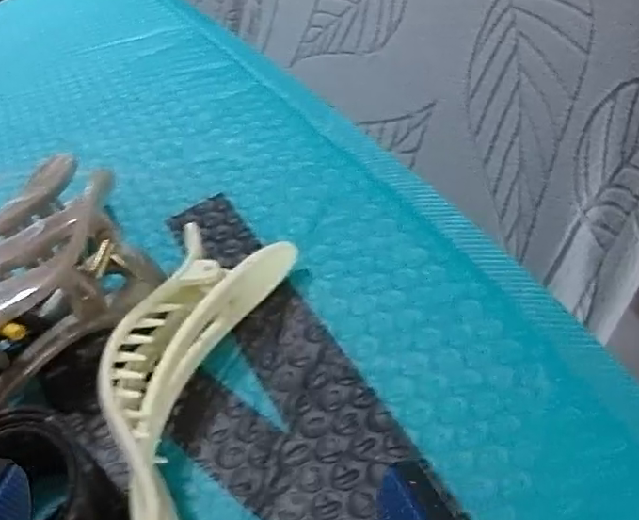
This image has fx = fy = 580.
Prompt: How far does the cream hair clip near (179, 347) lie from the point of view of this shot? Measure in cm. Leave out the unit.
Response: 14.9

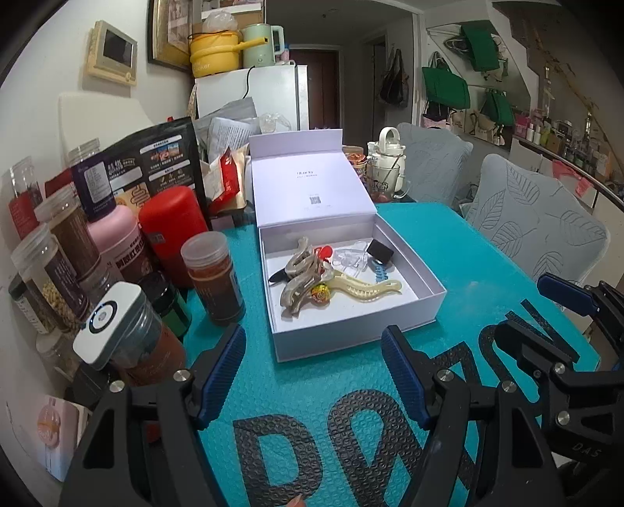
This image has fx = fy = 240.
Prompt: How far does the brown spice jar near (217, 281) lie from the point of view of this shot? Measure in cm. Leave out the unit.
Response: 26.1

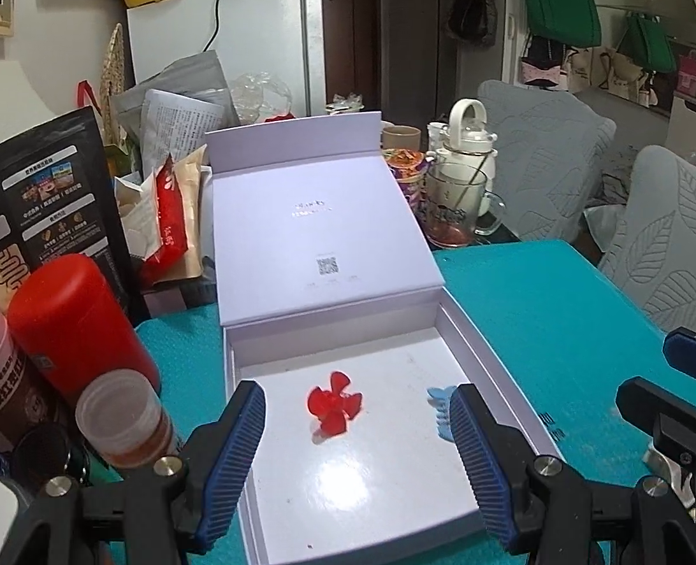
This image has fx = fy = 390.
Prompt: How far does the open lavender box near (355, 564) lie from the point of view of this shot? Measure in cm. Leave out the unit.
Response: 20.7

